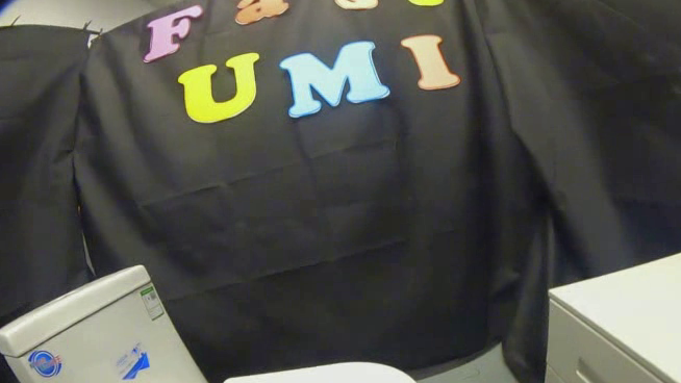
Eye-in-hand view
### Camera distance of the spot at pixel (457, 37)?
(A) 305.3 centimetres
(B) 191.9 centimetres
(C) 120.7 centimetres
C

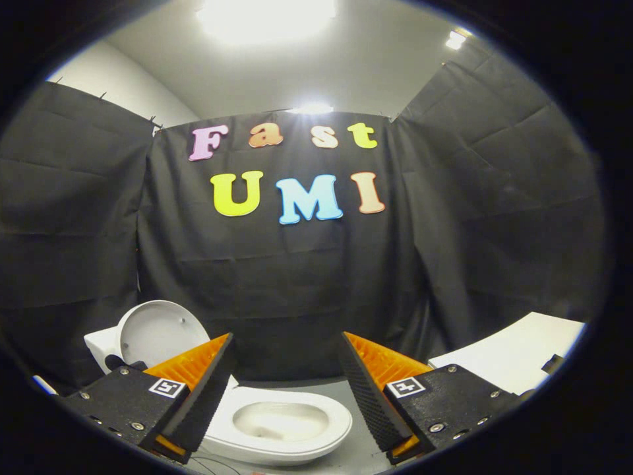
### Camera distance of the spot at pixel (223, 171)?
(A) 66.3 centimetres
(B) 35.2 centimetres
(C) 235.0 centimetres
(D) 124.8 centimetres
D

